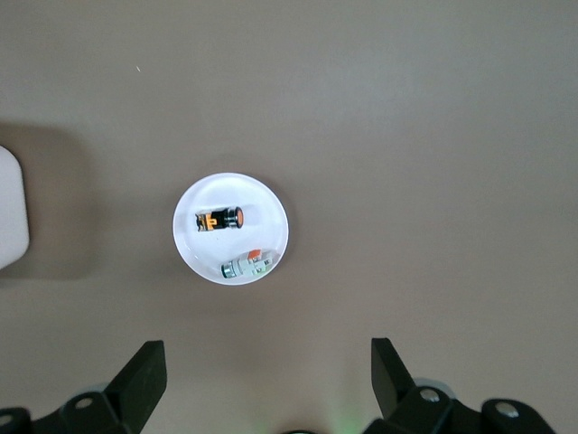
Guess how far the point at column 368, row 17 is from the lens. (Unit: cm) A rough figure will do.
About 50 centimeters.
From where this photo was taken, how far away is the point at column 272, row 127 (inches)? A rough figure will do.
About 21 inches.
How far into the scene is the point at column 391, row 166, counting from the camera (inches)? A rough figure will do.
About 21 inches.
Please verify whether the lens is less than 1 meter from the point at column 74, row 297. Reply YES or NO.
YES.
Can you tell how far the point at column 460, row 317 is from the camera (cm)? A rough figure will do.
About 60 centimeters.
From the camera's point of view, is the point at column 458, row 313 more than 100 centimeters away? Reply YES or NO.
NO.
